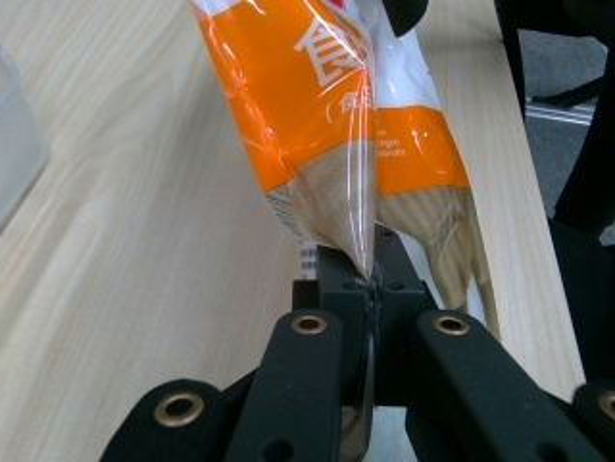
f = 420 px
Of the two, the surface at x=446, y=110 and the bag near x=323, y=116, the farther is the surface at x=446, y=110.
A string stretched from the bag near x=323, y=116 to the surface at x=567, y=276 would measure 251 millimeters.
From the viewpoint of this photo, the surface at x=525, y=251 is 209 millimeters away.
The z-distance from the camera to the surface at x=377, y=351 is 82 millimeters.
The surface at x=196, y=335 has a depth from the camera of 175 millimeters.
